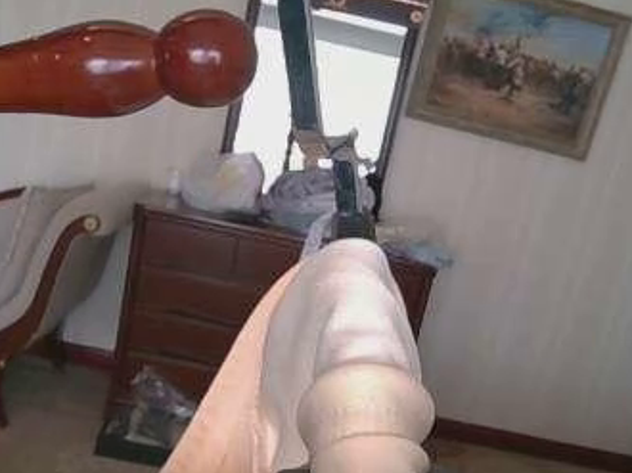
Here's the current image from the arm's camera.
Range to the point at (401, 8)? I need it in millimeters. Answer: 3188 millimeters
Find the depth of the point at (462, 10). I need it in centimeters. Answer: 322.3 centimeters
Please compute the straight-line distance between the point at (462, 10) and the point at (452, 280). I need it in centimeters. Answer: 115.4 centimeters
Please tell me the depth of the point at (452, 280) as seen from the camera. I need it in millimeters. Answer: 3432 millimeters
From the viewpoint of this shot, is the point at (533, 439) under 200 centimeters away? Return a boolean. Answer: false
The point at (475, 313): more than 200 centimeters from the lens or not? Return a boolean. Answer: true
